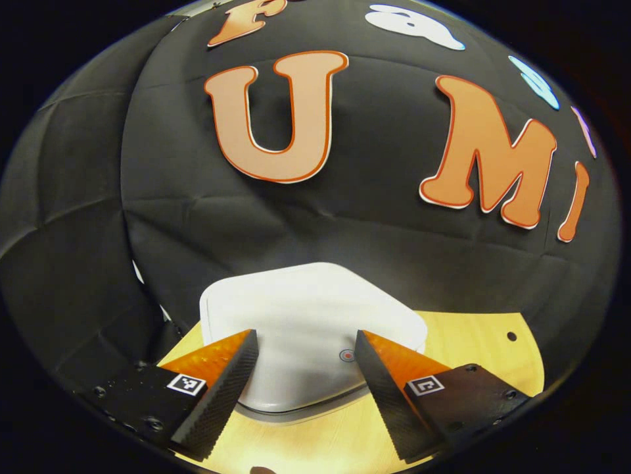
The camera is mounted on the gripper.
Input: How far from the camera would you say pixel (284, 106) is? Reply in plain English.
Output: That's 33.4 cm.
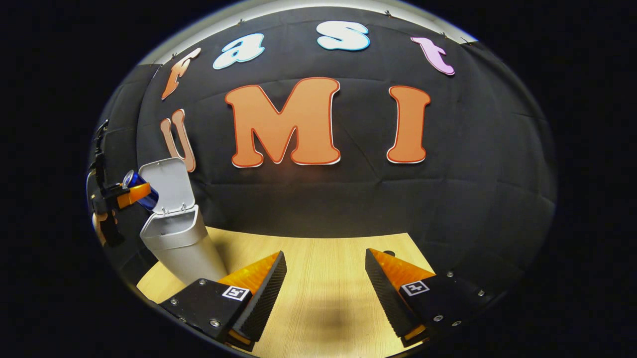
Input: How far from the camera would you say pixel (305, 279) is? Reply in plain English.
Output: That's 44.3 cm.
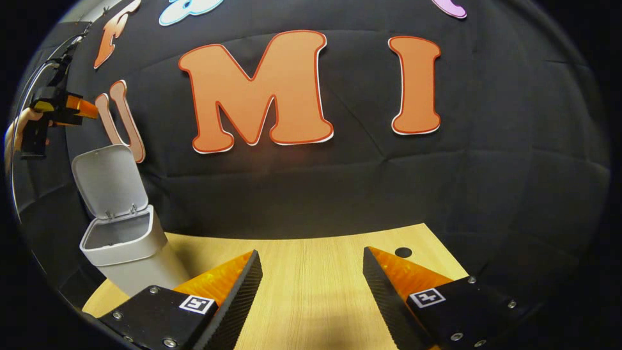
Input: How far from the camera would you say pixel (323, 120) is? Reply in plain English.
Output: That's 49.9 cm.
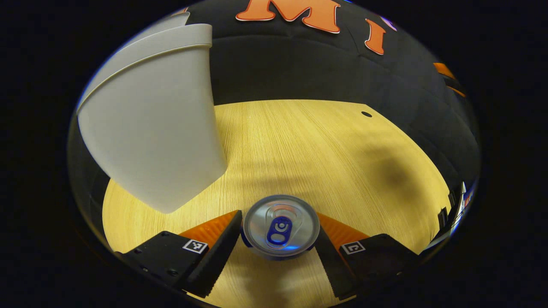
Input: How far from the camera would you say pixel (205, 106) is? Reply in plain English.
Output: That's 15.2 cm.
